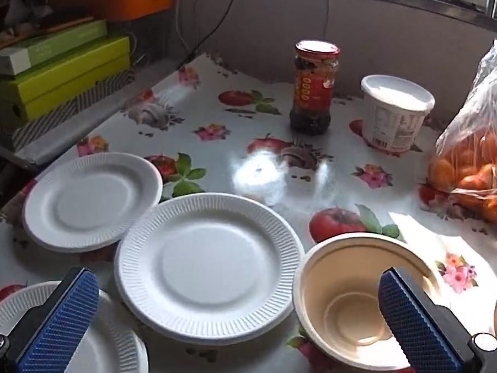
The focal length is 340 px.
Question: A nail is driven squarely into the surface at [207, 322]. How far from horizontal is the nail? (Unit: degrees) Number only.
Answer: 69

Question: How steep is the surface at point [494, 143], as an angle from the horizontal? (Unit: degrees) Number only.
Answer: 79

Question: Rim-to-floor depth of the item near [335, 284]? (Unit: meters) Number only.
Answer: 0.047

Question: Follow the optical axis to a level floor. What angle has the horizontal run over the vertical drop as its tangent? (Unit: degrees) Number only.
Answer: 51

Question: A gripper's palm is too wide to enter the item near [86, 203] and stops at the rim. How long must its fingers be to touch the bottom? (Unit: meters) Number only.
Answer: 0.012

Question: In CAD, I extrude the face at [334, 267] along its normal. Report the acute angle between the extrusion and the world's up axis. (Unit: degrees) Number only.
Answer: 49

